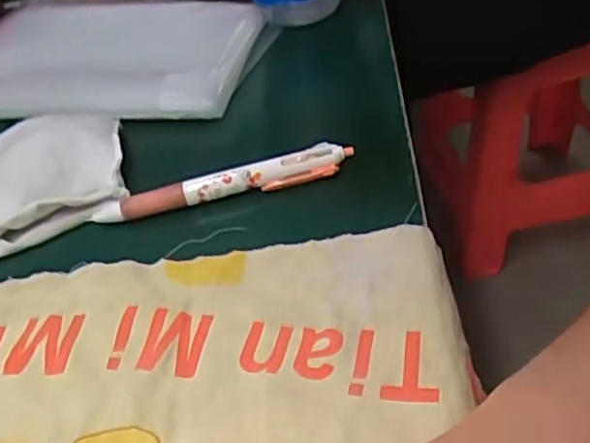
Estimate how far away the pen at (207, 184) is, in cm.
35.2
